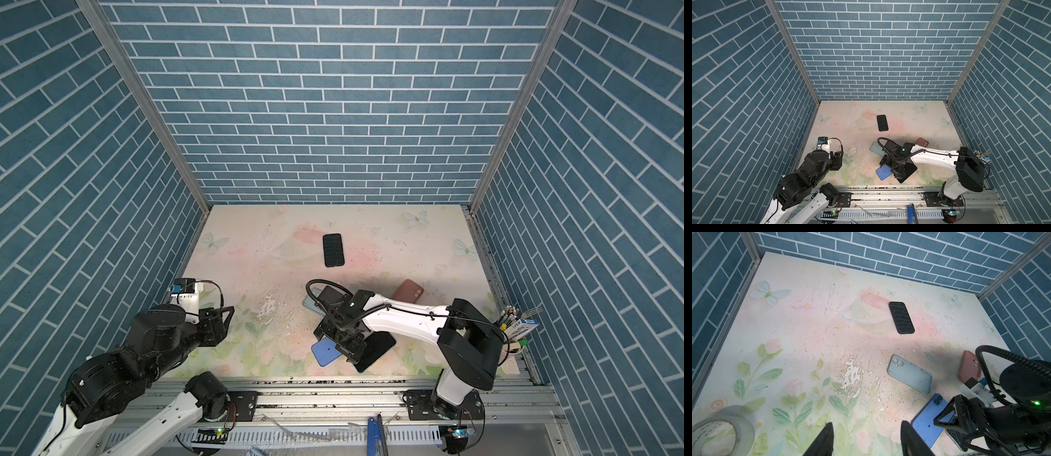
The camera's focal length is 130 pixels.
left or right from the gripper to the pale teal phone case @ (909, 374):
Right
the pale teal phone case @ (909, 374) forward distance from tips along the tool axis:
28 cm
